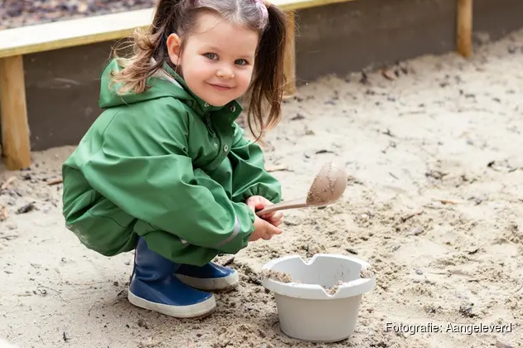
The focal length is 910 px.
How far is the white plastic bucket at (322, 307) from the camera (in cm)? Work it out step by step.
Opposite edges: (262, 283), (376, 283)
Actual size ≈ 26.7 cm
Size in the image = 376 − 262 = 114 px
Distance = focal length × actual size ÷ size in the image = 910 × 26.7 ÷ 114 = 213.1 cm
